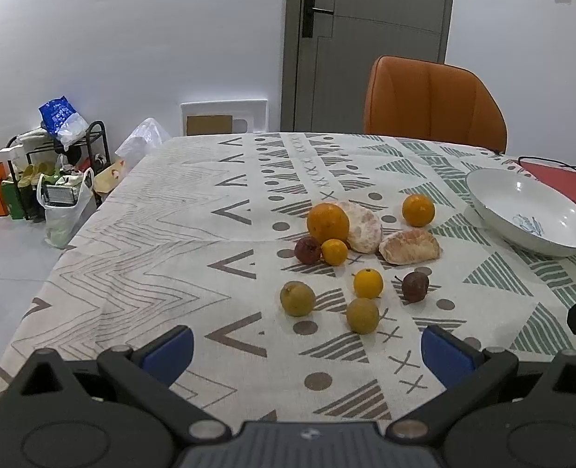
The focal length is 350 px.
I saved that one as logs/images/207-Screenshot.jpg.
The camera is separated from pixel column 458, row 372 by 9.8 centimetres.
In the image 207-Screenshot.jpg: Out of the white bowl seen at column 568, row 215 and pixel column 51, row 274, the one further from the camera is the white bowl seen at column 568, row 215.
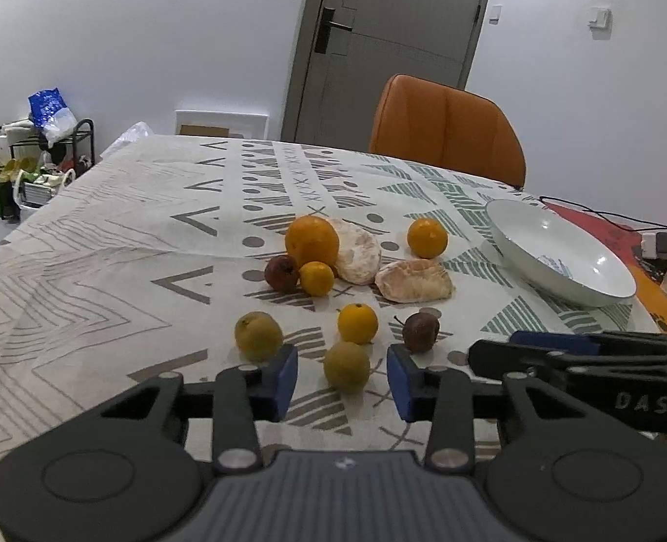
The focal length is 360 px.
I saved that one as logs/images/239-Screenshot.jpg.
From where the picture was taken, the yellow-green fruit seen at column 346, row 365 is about 18.5 centimetres away.
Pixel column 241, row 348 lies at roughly 19.1 centimetres from the camera.
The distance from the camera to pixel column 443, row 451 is 6.2 centimetres.
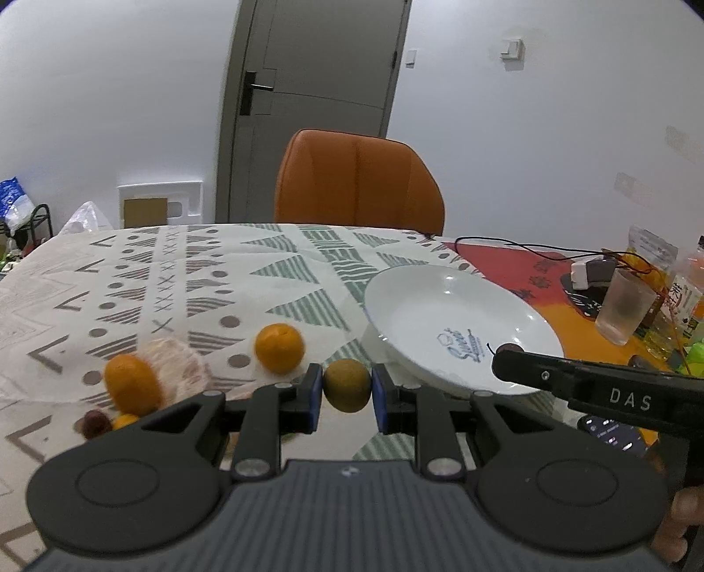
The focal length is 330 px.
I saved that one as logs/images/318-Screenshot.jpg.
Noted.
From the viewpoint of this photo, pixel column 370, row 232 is 55.9 centimetres away.
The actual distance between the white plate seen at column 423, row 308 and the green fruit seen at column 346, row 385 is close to 23.5 centimetres.
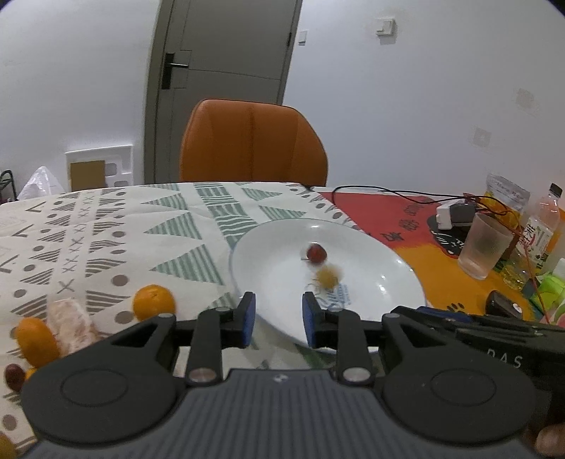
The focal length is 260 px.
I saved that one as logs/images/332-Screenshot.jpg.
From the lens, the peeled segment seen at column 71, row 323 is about 16.0 centimetres away.
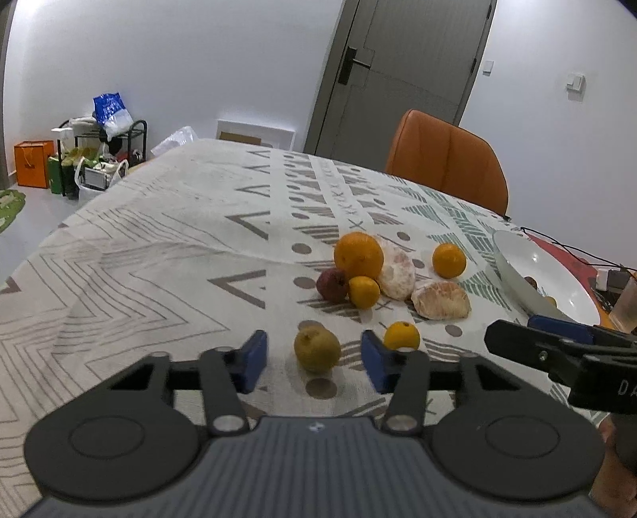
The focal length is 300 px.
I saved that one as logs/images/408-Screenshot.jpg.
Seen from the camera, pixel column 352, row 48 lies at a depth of 131.5 centimetres.
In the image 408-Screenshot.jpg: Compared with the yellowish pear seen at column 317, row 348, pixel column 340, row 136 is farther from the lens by 148.0 centimetres.
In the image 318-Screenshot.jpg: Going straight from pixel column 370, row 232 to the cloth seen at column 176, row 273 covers 33.2 centimetres.
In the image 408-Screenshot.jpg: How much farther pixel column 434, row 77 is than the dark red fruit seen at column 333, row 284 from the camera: 119.5 centimetres.
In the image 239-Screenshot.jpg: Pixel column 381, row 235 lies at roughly 35.4 centimetres from the camera.
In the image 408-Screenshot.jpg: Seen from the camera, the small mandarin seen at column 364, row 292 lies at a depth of 22.0 centimetres.
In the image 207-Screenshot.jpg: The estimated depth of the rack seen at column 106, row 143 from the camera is 172.2 centimetres.
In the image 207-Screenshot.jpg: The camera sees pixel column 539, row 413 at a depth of 5.0 centimetres.
